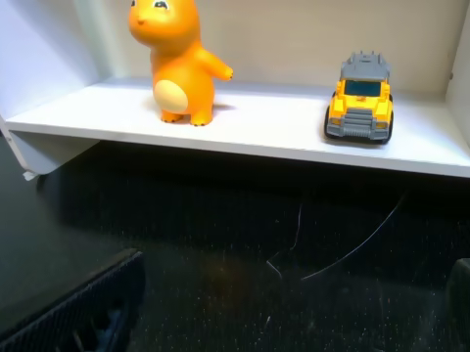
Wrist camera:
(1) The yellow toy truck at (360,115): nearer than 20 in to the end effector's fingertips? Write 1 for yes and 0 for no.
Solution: 1
